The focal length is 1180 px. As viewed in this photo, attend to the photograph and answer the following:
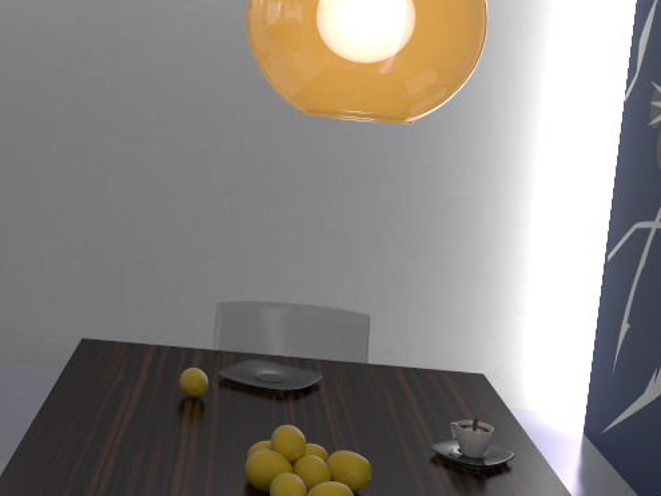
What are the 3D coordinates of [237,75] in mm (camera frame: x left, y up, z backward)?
(444, 819, -5583)

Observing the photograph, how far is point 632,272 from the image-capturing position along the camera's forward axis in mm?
5146

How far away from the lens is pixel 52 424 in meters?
2.53

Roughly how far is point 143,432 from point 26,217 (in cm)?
330

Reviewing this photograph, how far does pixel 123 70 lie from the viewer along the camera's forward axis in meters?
5.54

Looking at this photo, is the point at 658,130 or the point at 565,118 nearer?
the point at 658,130

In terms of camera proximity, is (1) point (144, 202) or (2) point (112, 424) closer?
(2) point (112, 424)

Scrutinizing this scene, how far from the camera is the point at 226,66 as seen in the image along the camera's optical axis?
5.57 meters

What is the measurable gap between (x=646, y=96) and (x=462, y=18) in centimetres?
367

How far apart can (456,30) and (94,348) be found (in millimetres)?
1832

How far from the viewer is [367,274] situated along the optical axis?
19.0 ft

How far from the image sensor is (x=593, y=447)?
546 centimetres

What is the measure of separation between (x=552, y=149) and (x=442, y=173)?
0.53 m

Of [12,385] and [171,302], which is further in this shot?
[171,302]

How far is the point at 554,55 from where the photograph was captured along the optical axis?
567 centimetres

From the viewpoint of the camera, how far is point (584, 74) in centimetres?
569

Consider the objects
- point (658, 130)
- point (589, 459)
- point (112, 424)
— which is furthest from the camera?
point (589, 459)

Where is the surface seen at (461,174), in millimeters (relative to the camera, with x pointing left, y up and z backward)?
(-622, 354, -5733)

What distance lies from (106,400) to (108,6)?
3.17m

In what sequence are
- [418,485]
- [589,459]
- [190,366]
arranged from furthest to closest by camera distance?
1. [589,459]
2. [190,366]
3. [418,485]

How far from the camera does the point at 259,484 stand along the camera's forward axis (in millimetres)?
2256

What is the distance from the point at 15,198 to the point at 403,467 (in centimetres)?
358

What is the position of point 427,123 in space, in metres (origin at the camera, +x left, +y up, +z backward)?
(-0.46, 0.59, -5.68)
